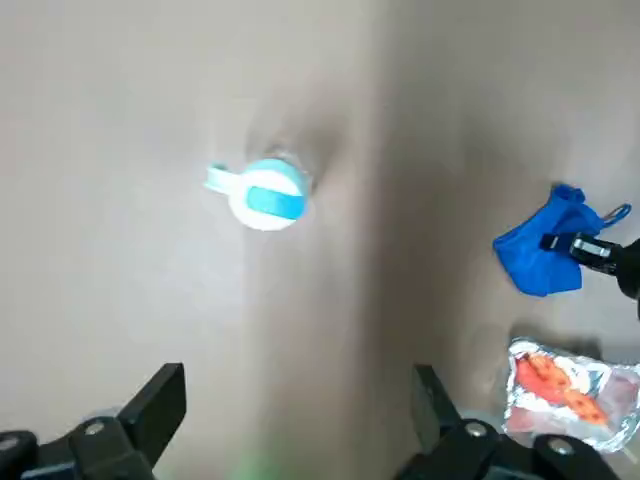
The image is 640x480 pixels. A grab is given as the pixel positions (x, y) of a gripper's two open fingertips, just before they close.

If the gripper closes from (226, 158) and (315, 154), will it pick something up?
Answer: No

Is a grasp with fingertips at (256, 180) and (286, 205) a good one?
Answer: No

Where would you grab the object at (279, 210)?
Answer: [[235, 161], [307, 222]]

